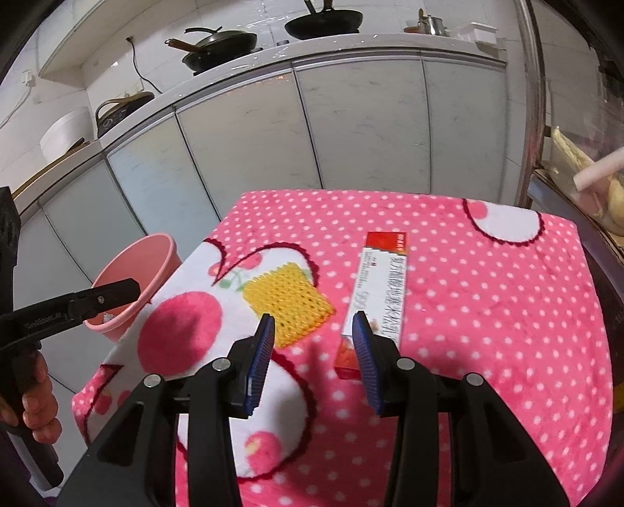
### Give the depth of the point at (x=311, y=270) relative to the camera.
It's 24.0 cm away.

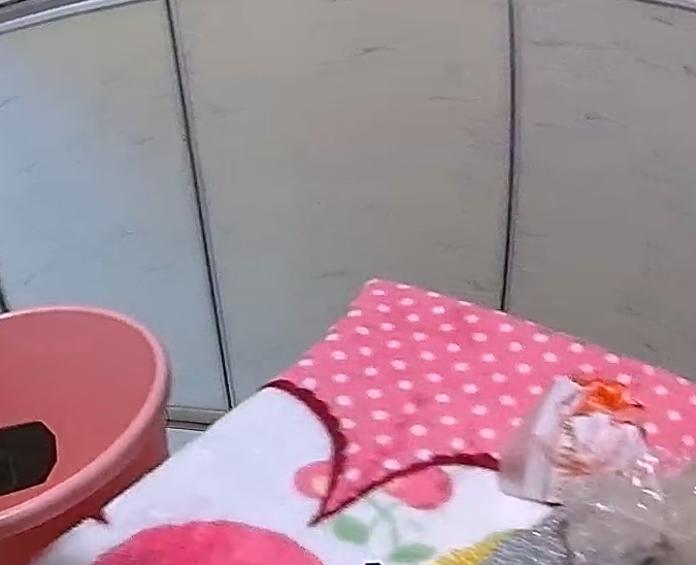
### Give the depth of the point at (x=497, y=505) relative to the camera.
It's 26.0 cm away.

